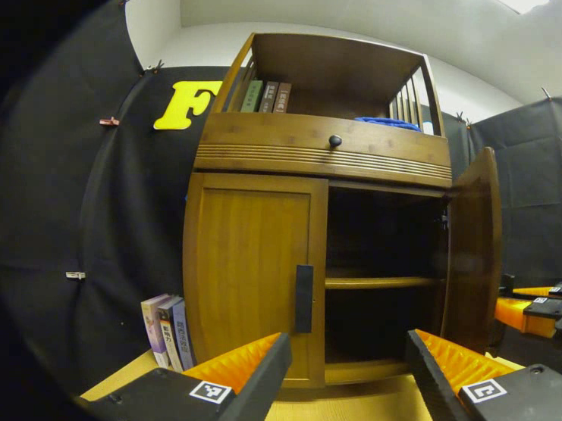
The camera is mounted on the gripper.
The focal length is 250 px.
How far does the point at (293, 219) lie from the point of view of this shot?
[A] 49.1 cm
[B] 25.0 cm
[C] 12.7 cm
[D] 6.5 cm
[A] 49.1 cm

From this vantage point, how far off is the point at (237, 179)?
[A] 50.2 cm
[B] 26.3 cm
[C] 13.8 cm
[A] 50.2 cm

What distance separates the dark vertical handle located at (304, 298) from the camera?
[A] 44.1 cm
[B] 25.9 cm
[A] 44.1 cm

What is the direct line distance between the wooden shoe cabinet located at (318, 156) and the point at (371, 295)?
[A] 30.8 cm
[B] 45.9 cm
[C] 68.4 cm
[C] 68.4 cm

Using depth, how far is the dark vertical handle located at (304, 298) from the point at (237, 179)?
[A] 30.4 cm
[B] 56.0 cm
[A] 30.4 cm

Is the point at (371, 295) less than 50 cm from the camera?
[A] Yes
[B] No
[B] No

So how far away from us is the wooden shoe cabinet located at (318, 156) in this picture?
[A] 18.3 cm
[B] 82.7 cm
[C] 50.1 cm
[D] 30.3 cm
[C] 50.1 cm

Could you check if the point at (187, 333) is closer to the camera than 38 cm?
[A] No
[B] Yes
[A] No

